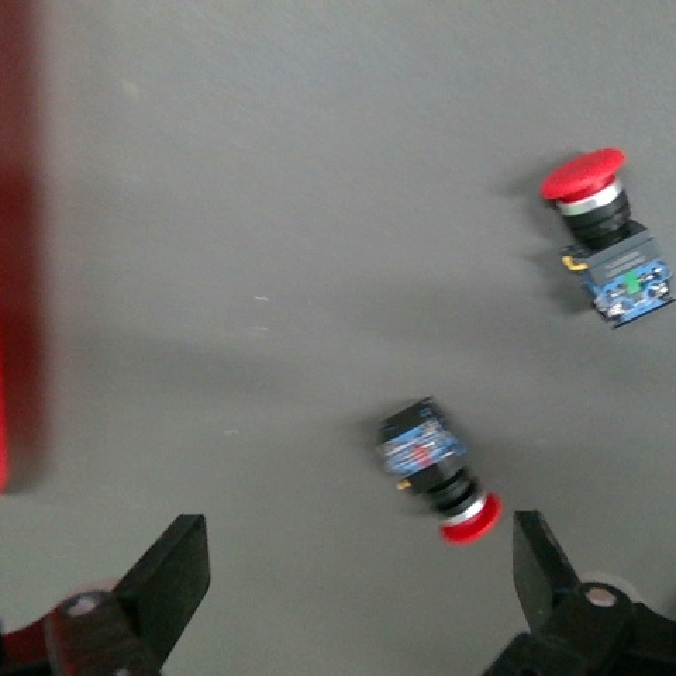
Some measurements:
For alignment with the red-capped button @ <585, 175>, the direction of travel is right.
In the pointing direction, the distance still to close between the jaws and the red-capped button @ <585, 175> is 0.083 m.
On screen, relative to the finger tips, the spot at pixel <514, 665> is lower.
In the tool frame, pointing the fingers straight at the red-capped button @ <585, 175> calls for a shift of 0.091 m right and 0.128 m up.
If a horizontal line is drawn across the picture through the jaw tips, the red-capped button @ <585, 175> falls above it.
